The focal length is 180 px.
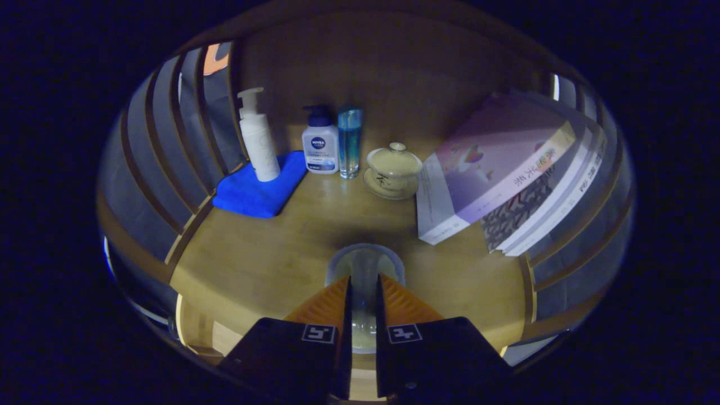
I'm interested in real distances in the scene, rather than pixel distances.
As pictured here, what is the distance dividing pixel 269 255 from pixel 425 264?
191 millimetres

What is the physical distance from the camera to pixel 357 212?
250 millimetres

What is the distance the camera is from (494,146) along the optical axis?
14.0 centimetres

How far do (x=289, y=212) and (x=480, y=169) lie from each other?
24.7cm

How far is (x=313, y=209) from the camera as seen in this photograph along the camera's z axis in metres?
0.249

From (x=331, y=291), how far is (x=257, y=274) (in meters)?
0.124

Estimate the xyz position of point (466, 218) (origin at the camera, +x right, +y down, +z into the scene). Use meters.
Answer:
(0.104, 0.016, 0.165)

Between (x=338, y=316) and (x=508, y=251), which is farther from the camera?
(x=508, y=251)

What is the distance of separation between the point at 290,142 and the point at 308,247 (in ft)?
0.757

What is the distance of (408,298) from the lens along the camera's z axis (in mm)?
101

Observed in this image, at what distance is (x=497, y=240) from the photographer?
19.1 centimetres

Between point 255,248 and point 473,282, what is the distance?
0.920ft

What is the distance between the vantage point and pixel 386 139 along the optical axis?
0.275 meters

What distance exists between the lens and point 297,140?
30.2cm

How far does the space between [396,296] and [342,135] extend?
231mm

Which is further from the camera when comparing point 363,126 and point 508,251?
point 363,126

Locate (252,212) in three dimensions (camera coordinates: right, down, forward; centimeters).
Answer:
(-16.5, 1.4, 22.8)

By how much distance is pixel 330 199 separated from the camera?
26.4 cm

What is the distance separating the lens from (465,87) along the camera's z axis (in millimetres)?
168

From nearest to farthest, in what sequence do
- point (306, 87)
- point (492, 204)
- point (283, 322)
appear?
point (283, 322) < point (492, 204) < point (306, 87)

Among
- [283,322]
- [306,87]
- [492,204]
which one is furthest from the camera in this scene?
[306,87]

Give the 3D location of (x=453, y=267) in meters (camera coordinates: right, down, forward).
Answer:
(0.107, 0.088, 0.190)
